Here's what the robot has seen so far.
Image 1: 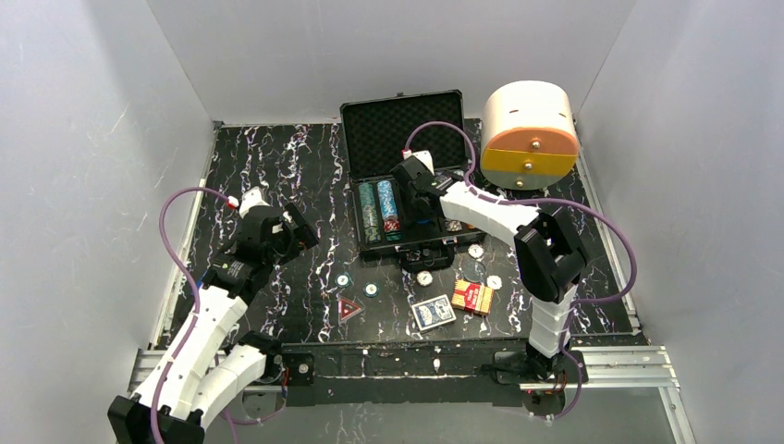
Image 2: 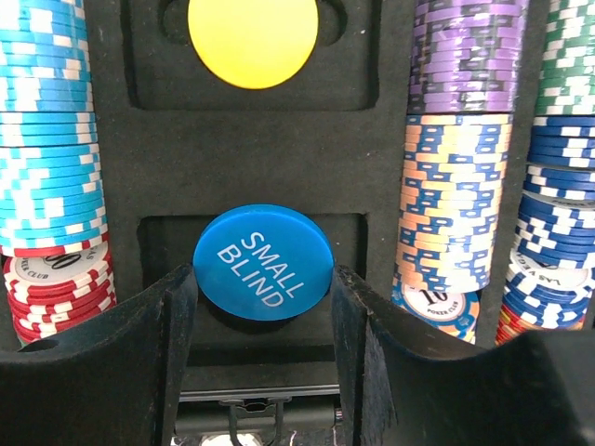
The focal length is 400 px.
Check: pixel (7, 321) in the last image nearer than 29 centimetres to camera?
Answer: Yes.
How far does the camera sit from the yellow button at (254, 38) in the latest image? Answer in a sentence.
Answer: Its depth is about 15.5 centimetres.
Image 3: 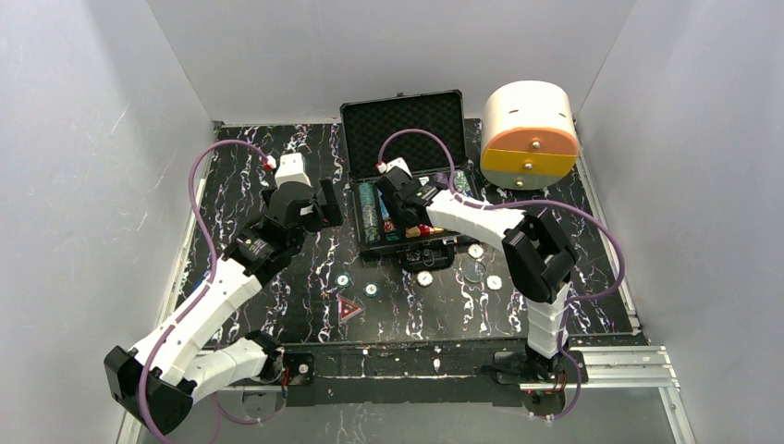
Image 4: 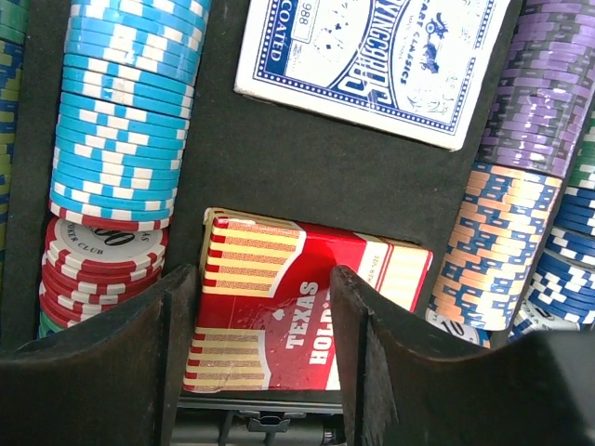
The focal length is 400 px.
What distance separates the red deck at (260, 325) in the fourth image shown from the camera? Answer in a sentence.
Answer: Its depth is about 14.8 centimetres.
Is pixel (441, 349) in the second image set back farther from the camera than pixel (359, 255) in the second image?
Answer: No.
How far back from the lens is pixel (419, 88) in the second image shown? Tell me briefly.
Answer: Looks like 14.7 centimetres.
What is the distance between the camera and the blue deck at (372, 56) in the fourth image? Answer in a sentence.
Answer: It's 14.0 centimetres away.
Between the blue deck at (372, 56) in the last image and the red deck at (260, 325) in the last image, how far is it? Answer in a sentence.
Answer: I get 10.3 centimetres.
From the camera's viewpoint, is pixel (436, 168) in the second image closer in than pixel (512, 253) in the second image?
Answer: Yes.
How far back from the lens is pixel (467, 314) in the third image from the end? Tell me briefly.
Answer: 17.4 centimetres, roughly.
